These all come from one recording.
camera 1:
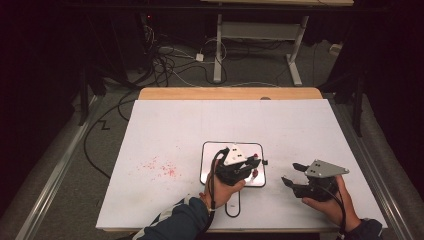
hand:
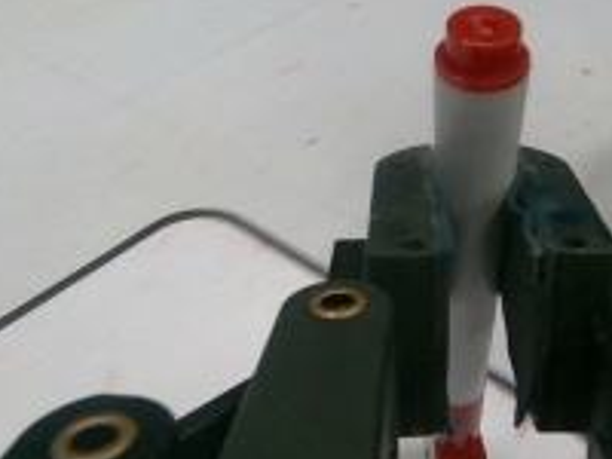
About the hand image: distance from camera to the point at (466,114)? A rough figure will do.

about 9 cm

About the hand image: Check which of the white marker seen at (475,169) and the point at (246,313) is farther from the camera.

the point at (246,313)

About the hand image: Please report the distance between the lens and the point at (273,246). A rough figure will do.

about 22 cm

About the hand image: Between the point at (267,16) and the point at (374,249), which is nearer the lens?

the point at (374,249)

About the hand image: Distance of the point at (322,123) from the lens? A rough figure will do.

about 27 cm

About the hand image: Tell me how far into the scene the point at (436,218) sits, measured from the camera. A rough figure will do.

about 9 cm

